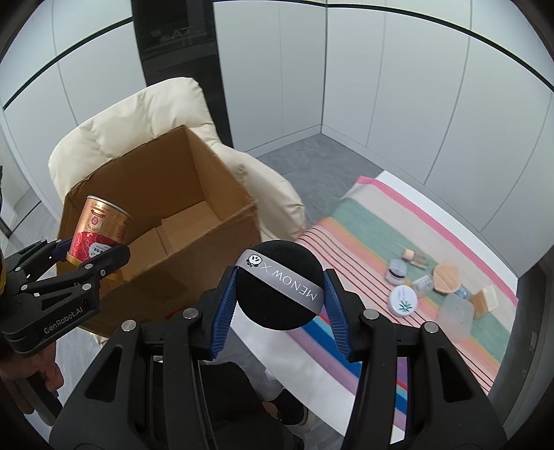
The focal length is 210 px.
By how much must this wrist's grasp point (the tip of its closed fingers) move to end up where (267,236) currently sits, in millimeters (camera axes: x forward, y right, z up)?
(337, -23, -3)

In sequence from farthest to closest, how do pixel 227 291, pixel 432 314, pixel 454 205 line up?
1. pixel 454 205
2. pixel 432 314
3. pixel 227 291

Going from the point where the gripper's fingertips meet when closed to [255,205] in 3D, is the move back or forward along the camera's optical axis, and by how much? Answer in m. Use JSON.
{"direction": "forward", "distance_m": 0.110}

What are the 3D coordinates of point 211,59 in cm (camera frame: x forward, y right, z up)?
(77.8, -32.1, 76.3)

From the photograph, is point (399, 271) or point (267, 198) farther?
point (267, 198)

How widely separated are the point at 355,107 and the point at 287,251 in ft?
4.563

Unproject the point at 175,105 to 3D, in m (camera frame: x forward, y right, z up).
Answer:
(0.475, -0.280, 0.310)

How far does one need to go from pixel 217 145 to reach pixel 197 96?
164 mm

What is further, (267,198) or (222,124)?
(222,124)

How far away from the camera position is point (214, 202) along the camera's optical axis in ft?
1.478

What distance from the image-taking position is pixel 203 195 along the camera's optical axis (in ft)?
1.689

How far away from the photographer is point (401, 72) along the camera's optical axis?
78.5 centimetres

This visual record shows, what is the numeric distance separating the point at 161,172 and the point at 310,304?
1.378 ft

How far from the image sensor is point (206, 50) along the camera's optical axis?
731 millimetres

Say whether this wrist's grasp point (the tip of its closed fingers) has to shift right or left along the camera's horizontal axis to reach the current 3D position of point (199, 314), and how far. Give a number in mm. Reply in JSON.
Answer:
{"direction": "left", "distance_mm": 32}

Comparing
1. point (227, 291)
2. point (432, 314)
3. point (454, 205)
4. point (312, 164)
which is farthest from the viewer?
point (312, 164)

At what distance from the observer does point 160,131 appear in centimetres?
49.9

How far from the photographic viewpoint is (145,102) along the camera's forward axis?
450 mm

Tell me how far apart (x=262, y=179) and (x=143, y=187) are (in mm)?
259

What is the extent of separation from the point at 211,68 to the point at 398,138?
3.580 ft

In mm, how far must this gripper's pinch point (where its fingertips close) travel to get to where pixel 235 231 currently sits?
124

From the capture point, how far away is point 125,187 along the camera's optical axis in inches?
13.98

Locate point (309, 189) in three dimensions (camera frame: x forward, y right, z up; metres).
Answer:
(1.163, 0.174, 0.158)

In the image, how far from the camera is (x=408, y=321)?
0.282m

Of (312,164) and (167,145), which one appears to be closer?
(167,145)

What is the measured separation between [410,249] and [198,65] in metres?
1.091

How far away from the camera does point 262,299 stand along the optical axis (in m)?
0.104
